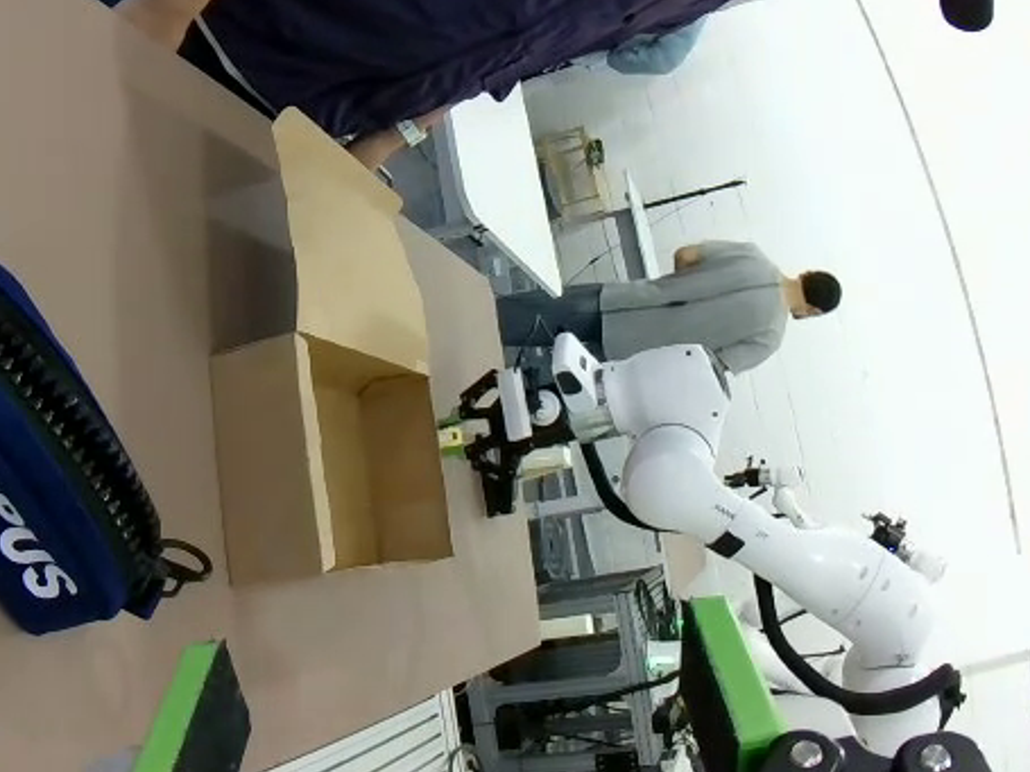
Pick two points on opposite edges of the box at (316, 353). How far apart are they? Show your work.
Actual span: about 41.2 cm
Endpoints: (288, 112), (341, 568)
Apparent span = sqrt((341 - 288)^2 + (568 - 112)^2) = 459 px
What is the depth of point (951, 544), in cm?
362.4
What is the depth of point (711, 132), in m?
4.33
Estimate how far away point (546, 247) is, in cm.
174.8
